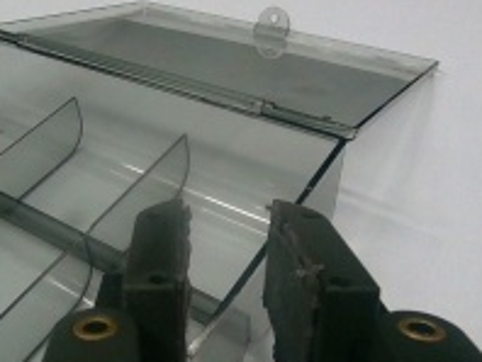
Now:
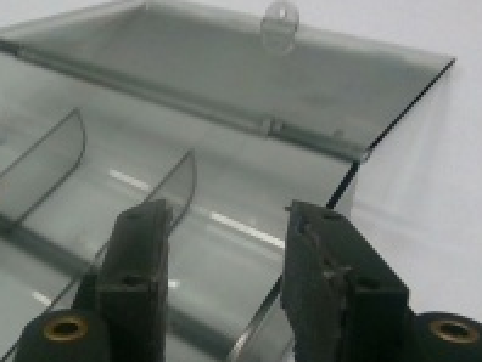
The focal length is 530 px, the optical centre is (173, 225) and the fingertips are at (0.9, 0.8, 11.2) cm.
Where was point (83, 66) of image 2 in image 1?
[83, 55]
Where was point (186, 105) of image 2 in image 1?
[180, 89]
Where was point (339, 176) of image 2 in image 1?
[325, 153]
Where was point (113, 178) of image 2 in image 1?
[107, 163]
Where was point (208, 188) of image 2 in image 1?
[200, 173]
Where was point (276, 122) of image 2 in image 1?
[267, 104]
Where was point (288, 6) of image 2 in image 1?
[280, 11]
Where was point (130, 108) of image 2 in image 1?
[127, 97]
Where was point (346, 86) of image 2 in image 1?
[335, 84]
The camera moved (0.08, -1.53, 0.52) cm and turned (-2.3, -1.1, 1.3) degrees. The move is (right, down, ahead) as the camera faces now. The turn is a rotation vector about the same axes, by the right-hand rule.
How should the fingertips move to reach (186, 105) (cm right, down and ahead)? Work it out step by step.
Match in image 1: (180, 89)
Lens distortion: small
Without the rotation = (180, 89) rotated by (2.3, 1.1, -1.3) degrees = (187, 66)
Disparity in y = 66 - 105 = -39 px
Pixels from centre = 66 - 225 = -159 px
Depth = (focal length * move down - pixels from centre * move ahead) / disparity = (530 * (-1.53) - (-159) * 0.52) / (-39) = (-810.9 - (-82.68)) / (-39) = -728.22 / (-39) = 18.7 cm
Right of the camera = (x - centre x) * depth / focal length = (186 - 173) * 18.7 / 530 = 0.5 cm
Down from the camera = (y - centre y) * depth / focal length = (105 - 225) * 18.7 / 530 = -4.2 cm
From the fingertips = (right, down, depth) - fingertips = (0.5, -4.2, 18.7) - (0.9, 0.8, 11.2) = (-0.4, -5.0, 7.5) cm
Between the fingers? no
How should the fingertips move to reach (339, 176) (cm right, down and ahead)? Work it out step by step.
Match in image 1: (325, 153)
Lens distortion: small
Without the rotation = (325, 153) rotated by (2.3, 1.1, -1.3) degrees = (335, 127)
Disparity in y = 127 - 176 = -49 px
Pixels from centre = 127 - 225 = -98 px
Depth = (focal length * move down - pixels from centre * move ahead) / disparity = (530 * (-1.53) - (-98) * 0.52) / (-49) = (-810.9 - (-50.96)) / (-49) = -759.94 / (-49) = 15.5 cm
Right of the camera = (x - centre x) * depth / focal length = (339 - 173) * 15.5 / 530 = 4.9 cm
Down from the camera = (y - centre y) * depth / focal length = (176 - 225) * 15.5 / 530 = -1.4 cm
From the fingertips = (right, down, depth) - fingertips = (4.9, -1.4, 15.5) - (0.9, 0.8, 11.2) = (4.0, -2.2, 4.3) cm
Between the fingers? no
